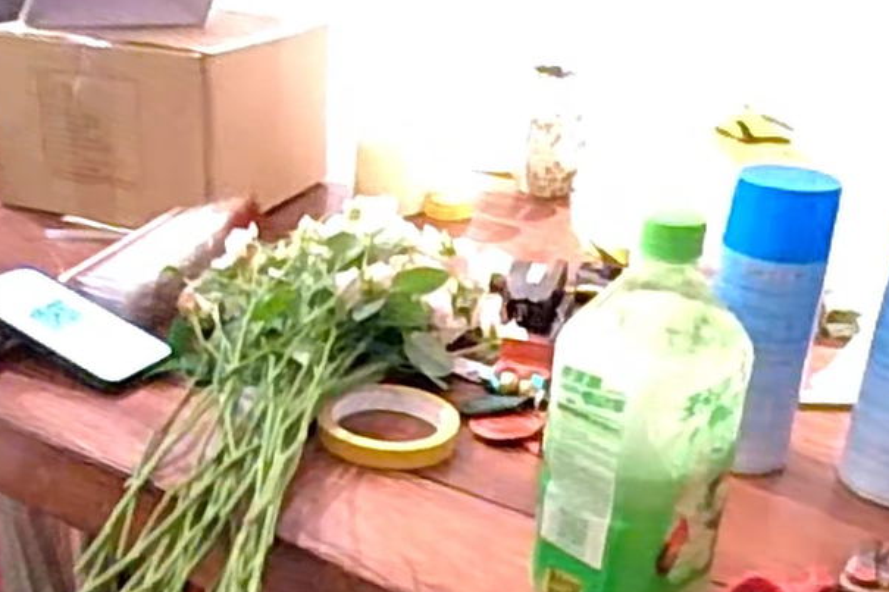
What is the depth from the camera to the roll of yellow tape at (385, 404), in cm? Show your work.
Opposite edges: (317, 417), (459, 437)
Physical size across the view ≈ 9.8 cm
Size in the image = sqrt((459 - 317)^2 + (437 - 417)^2) = 143 px
Focal length ≈ 1080 px
Depth = focal length * physical size / size in the image = 1080 * 9.8 / 143 = 74.0 cm
